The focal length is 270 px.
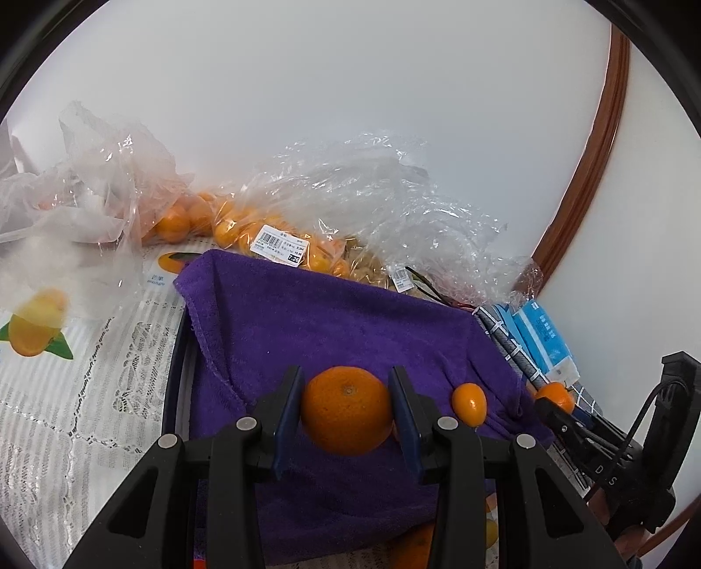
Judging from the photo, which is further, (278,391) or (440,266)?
(440,266)

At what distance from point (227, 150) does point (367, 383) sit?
33.7 centimetres

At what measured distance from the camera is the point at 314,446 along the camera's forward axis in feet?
0.48

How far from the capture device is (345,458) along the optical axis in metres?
0.15

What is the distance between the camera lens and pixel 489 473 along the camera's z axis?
0.06 metres

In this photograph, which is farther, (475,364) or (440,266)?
(440,266)

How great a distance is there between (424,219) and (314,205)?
177 millimetres

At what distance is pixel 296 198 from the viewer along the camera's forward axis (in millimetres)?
319

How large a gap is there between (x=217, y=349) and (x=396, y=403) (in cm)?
11.1

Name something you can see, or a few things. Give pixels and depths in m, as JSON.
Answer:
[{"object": "round orange mandarin", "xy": [346, 409], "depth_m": 0.097}]

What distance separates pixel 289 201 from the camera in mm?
314

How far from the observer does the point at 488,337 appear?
1.027ft

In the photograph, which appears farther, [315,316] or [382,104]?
[382,104]

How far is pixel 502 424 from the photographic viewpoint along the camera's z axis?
0.23m

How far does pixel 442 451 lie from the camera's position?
0.07 meters

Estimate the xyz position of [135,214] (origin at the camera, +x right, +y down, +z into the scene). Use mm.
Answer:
(-125, -53, 117)

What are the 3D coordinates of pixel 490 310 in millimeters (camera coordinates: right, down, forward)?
(202, 10, 337)

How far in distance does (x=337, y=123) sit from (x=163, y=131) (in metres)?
0.24
